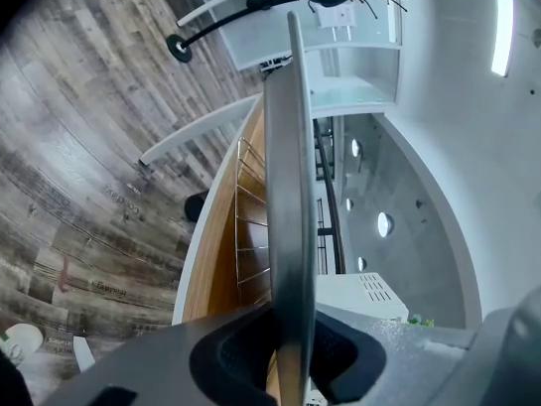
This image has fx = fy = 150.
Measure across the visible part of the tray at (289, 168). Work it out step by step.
Physical size ≈ 2.2 cm
Edges: (268, 225), (315, 224)
Size in pixels = √((315 - 268)² + (225 - 224)²) = 47 px
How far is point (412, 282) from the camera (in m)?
2.770
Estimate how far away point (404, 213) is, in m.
3.154
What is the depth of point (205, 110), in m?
1.117
